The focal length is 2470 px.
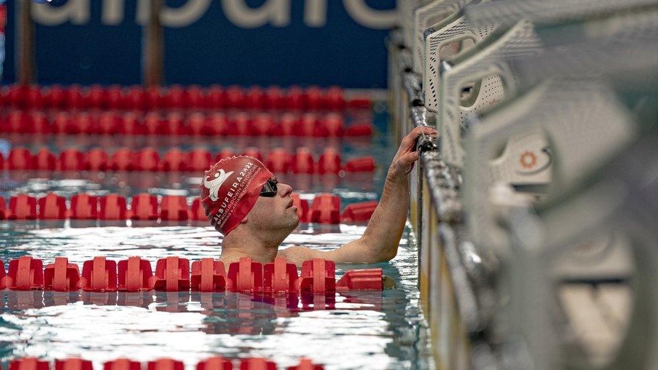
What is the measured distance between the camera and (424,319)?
951cm

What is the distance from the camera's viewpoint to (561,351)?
6.07 metres

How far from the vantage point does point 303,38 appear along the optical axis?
3081 centimetres

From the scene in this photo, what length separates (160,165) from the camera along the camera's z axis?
19.5m

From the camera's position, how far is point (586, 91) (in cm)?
632

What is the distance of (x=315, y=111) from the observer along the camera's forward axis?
90.4 feet

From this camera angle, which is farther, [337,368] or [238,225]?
[238,225]

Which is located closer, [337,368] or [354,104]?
[337,368]

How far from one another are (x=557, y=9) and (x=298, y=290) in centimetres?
374

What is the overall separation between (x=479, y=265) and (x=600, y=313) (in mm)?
543

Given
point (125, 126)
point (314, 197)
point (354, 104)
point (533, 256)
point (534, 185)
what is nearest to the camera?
point (533, 256)

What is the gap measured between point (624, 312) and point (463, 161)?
1.10 metres

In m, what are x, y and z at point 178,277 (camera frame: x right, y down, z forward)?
(-0.66, 0.41, 10.87)

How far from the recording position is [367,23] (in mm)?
30484

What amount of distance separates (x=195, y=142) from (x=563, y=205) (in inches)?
702

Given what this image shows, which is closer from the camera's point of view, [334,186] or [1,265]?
[1,265]

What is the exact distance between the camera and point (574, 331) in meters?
6.79

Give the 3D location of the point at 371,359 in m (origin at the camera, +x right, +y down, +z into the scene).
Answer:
(0.14, 0.59, 8.34)

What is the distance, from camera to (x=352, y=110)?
1099 inches

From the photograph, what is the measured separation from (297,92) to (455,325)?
71.6 feet

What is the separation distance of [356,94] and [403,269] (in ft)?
62.1

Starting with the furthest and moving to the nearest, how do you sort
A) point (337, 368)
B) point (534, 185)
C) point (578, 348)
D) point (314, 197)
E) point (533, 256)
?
point (314, 197)
point (534, 185)
point (337, 368)
point (578, 348)
point (533, 256)

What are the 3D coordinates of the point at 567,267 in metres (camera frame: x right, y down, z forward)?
(0.81, 0.28, 8.37)
